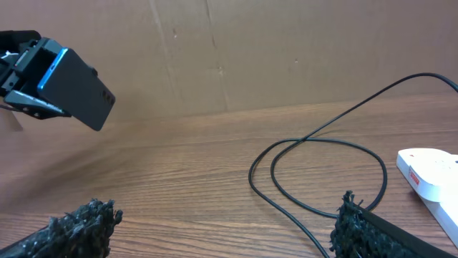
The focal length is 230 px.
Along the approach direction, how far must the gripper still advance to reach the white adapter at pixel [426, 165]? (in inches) Roughly 6.2 inches.
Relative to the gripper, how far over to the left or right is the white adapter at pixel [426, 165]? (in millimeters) 233 millimeters right.
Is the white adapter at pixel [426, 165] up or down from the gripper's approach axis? Down.
